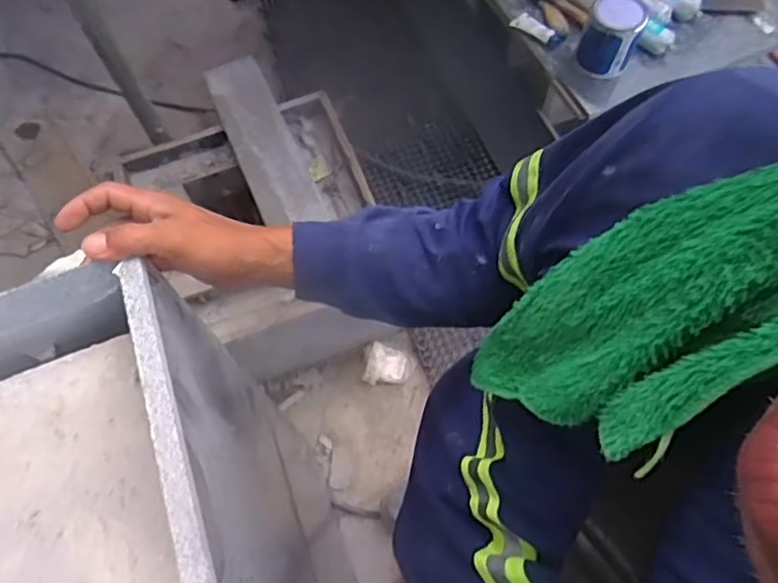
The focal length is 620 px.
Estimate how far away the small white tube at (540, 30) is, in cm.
125.5
